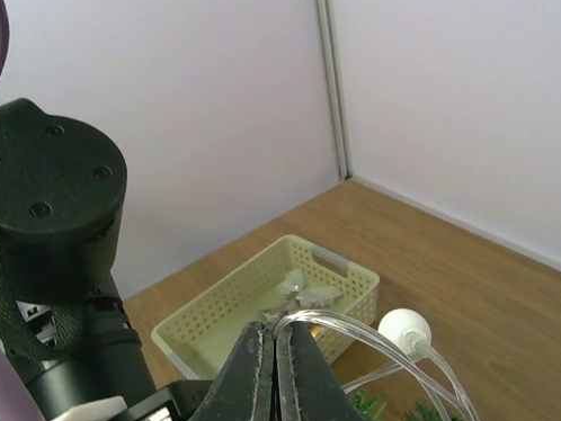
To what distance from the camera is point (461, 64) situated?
725mm

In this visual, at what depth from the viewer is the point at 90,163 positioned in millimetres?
169

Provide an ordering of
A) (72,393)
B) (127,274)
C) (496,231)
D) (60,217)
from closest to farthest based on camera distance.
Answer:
(60,217)
(72,393)
(496,231)
(127,274)

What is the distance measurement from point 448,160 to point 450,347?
1.208 ft

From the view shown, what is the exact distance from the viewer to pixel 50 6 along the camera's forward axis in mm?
655

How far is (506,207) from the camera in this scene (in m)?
0.786

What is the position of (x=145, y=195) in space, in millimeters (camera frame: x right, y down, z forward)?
(-266, -30, 864)

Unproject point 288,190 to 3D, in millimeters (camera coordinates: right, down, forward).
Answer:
(20, -48, 1069)

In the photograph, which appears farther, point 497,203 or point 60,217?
point 497,203

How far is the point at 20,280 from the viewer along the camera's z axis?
0.173 metres

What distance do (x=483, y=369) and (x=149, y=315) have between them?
55.6 cm

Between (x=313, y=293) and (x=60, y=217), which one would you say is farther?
(x=313, y=293)

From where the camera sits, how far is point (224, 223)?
99.6cm

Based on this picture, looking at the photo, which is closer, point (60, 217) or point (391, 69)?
point (60, 217)

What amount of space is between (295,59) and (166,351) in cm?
64.9

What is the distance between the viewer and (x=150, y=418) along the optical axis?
17.5cm

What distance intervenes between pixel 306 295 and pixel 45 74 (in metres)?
0.558

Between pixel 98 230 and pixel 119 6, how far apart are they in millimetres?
679

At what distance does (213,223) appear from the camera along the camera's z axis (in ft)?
3.211

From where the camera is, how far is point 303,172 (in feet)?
3.524

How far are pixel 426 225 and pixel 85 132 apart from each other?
31.23 inches

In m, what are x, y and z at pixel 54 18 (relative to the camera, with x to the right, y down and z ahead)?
(-0.352, -0.300, 0.665)

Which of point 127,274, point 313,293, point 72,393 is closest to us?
point 72,393
